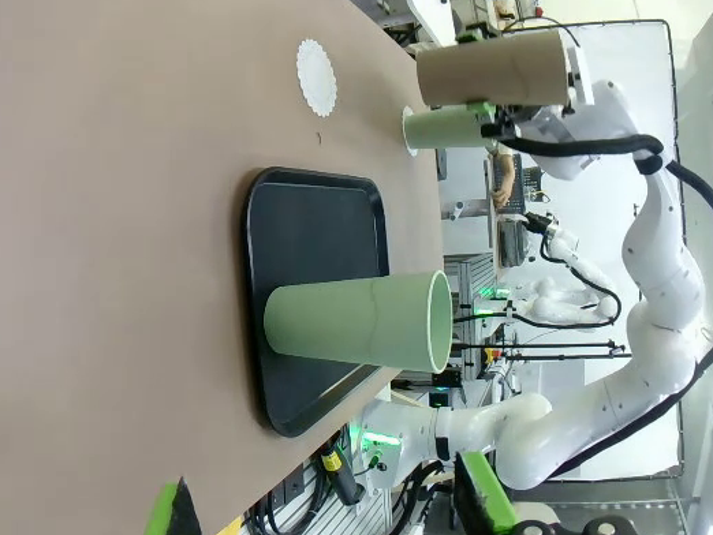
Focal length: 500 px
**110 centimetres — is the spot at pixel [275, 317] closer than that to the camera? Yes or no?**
Yes.

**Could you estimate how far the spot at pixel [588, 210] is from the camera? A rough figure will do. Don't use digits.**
Two hundred seventy centimetres.

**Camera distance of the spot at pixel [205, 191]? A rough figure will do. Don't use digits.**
Thirty-eight centimetres.

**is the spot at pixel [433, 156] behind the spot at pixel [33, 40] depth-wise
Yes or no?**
Yes.

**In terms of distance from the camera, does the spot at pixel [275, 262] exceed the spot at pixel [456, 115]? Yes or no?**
No.

